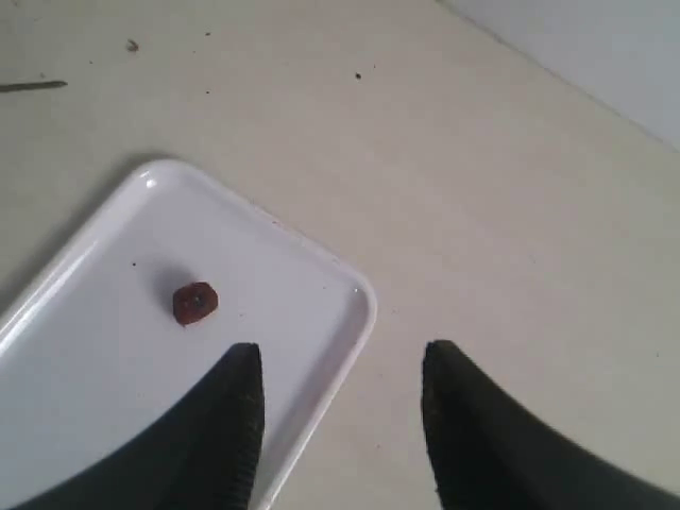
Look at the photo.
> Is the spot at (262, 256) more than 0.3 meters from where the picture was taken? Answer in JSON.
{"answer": true}
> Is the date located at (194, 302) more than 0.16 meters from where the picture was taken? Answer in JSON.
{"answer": true}
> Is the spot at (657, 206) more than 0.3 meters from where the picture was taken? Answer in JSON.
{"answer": true}
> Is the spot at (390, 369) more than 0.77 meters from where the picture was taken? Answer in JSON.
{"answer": false}
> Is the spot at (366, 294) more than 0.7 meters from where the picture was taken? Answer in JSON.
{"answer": false}
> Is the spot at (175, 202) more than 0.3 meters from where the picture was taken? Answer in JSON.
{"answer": true}
